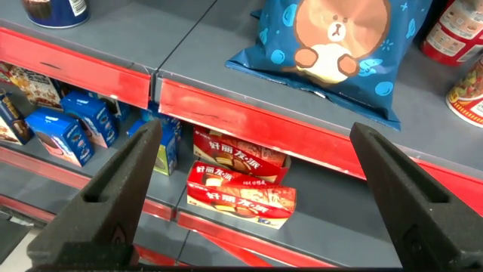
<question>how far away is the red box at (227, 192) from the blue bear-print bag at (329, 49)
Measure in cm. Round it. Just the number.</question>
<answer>36</answer>
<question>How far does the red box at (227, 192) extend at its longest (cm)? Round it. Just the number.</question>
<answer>23</answer>
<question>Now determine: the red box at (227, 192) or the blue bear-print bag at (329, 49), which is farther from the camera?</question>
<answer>red box</answer>
